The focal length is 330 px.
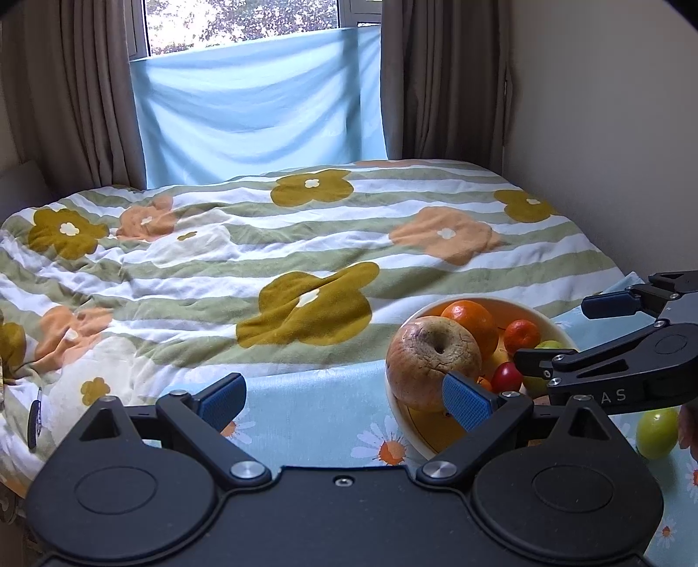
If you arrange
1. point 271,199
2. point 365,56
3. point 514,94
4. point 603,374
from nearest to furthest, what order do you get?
point 603,374 < point 271,199 < point 514,94 < point 365,56

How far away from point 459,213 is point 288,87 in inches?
36.48

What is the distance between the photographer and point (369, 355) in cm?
53.4

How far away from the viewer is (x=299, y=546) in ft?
0.14

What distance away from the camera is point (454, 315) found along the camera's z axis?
0.28 meters

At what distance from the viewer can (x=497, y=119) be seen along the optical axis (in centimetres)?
115.6

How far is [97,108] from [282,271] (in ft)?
3.70

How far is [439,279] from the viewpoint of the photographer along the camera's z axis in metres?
0.67

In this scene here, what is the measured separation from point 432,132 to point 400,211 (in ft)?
2.12

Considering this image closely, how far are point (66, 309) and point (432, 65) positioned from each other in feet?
5.06

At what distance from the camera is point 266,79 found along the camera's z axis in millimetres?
1119

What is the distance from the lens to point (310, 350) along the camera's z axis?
1.770 ft

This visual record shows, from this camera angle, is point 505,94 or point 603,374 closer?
point 603,374

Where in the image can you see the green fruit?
(657, 434)

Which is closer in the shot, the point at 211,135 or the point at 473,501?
the point at 473,501

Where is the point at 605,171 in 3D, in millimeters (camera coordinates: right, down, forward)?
(850, -427, 739)

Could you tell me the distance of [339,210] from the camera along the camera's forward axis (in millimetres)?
899

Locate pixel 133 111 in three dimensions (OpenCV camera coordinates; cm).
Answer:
(-90.0, -81.6, 99.6)
